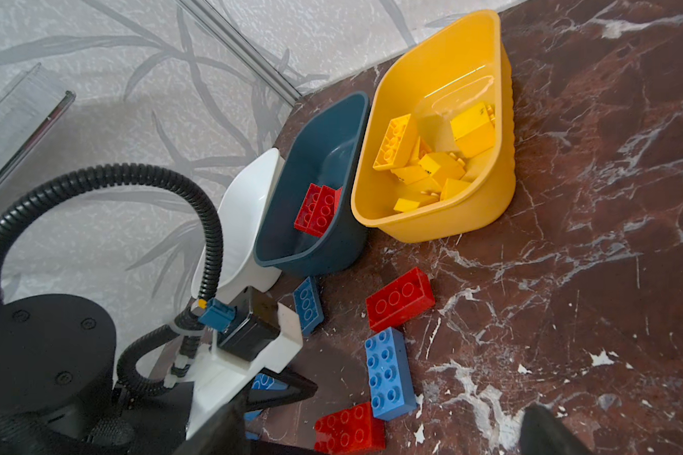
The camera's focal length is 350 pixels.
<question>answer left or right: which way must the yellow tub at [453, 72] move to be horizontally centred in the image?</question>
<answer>left</answer>
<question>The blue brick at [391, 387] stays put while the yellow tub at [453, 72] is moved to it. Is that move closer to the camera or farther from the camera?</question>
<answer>closer</answer>
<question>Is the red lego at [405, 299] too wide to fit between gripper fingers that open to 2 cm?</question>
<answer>yep</answer>
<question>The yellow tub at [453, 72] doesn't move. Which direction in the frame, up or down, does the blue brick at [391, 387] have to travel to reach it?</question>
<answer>up</answer>
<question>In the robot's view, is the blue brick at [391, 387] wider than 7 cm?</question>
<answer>nope</answer>
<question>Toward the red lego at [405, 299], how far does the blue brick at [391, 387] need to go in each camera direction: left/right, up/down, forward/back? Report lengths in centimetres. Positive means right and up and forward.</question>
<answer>(+1.4, +6.0, +3.7)</answer>
